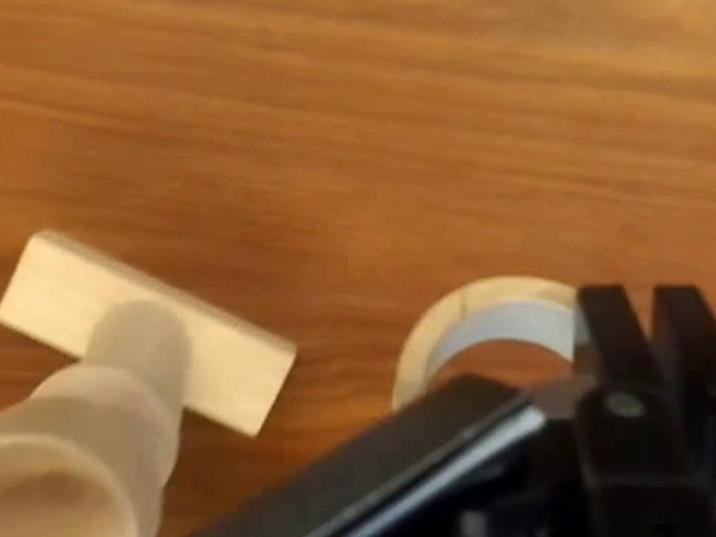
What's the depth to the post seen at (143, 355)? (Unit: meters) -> 0.307 m
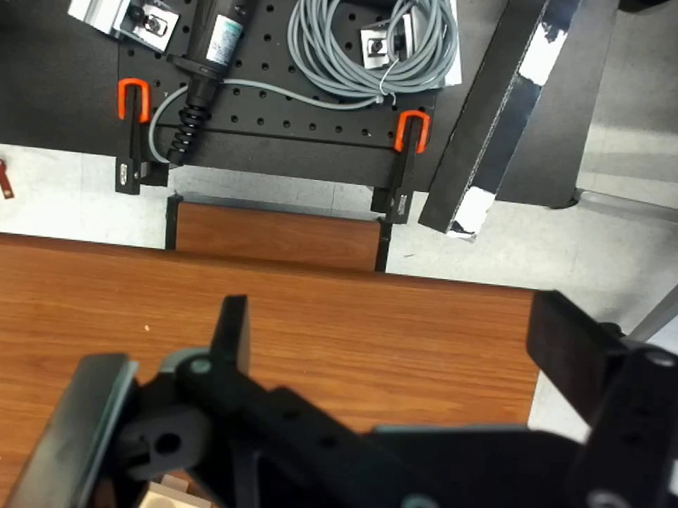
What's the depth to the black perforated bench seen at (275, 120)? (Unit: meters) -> 0.504 m
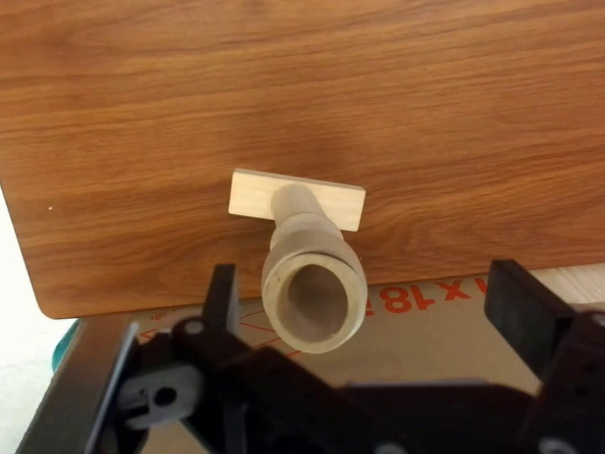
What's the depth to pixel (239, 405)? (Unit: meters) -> 0.092 m
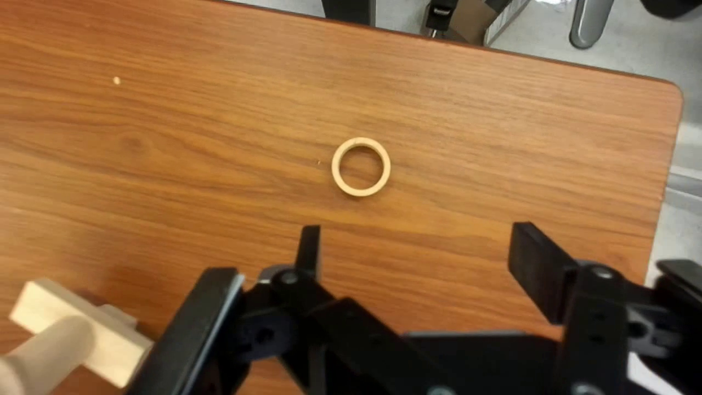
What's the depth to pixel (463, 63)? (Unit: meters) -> 0.293 m
